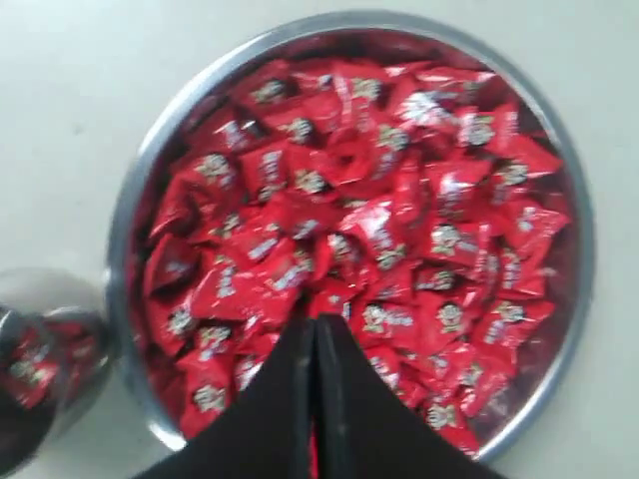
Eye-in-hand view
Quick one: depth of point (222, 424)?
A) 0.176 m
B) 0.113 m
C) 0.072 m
C) 0.072 m
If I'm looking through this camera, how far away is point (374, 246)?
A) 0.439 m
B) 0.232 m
B) 0.232 m
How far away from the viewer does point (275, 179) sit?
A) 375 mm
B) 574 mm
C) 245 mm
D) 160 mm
C) 245 mm
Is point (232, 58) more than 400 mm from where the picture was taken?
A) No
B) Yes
A) No
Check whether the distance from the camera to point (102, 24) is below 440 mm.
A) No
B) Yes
B) Yes
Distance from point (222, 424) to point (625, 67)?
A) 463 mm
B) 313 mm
B) 313 mm
